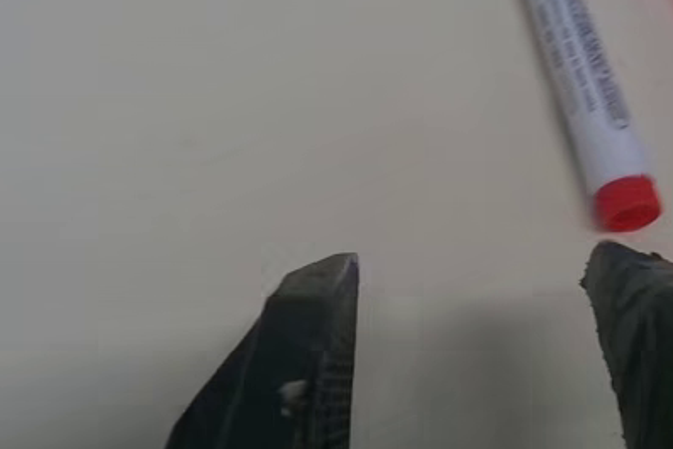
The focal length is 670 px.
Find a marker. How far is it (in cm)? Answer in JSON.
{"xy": [621, 190], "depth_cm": 13.5}
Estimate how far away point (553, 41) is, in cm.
15.7
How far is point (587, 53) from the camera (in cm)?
15.0
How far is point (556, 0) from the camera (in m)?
0.160
